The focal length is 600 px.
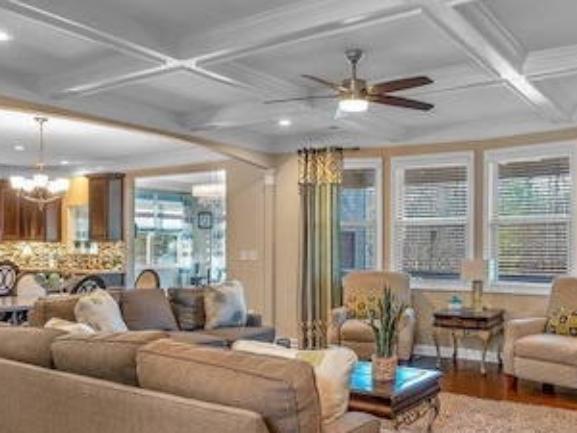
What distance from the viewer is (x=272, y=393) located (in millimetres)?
2064

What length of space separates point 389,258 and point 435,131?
160cm

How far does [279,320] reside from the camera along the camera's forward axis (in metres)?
8.02

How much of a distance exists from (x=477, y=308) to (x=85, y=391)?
4903mm

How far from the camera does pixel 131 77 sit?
4.69 m

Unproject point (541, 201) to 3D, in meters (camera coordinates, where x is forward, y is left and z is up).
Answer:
(6.38, -2.69, 0.15)

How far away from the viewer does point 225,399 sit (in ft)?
6.91

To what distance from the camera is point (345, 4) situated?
3450 millimetres

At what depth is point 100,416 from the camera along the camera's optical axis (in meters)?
2.33

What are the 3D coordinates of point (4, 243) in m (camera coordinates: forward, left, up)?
(10.47, 4.88, -0.48)

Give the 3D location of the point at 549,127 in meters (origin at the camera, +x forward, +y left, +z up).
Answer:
(6.27, -2.70, 0.90)

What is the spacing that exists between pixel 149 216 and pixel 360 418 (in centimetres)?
926

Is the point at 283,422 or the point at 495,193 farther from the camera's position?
the point at 495,193

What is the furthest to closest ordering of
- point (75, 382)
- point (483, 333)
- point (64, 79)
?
1. point (483, 333)
2. point (64, 79)
3. point (75, 382)

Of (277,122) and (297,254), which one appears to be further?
(297,254)

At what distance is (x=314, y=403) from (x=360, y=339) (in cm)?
407

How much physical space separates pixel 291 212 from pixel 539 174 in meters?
3.06

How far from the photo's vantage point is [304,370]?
216cm

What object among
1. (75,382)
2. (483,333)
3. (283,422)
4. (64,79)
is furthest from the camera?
(483,333)

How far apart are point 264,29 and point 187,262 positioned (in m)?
8.84

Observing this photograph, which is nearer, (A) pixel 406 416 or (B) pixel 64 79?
(A) pixel 406 416

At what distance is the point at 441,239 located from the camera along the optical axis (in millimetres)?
7042

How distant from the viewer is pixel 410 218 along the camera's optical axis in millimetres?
7285
